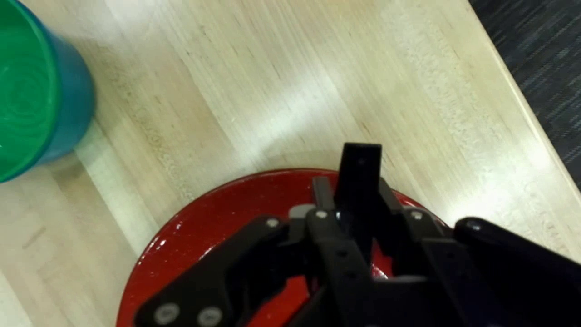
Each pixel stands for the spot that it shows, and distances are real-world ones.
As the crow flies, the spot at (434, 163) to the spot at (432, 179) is 1 centimeter.
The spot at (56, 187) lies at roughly 25 centimeters from the camera.
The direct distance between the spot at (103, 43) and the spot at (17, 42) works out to 5 centimeters.
